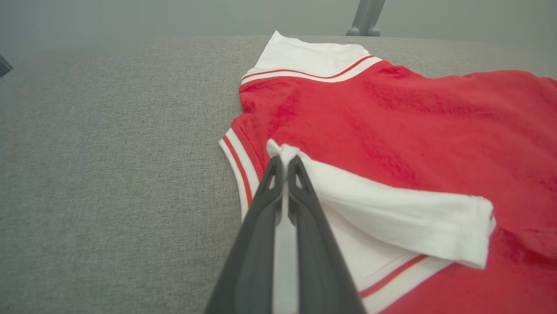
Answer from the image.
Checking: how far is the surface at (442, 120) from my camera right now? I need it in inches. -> Looks like 7.8 inches.
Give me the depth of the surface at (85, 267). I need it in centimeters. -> It's about 12.0 centimeters away.
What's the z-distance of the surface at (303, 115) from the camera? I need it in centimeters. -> Estimated at 18.7 centimeters.
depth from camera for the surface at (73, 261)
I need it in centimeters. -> Roughly 12.2 centimeters.
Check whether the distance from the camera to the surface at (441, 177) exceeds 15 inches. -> No.
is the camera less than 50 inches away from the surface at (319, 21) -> Yes.
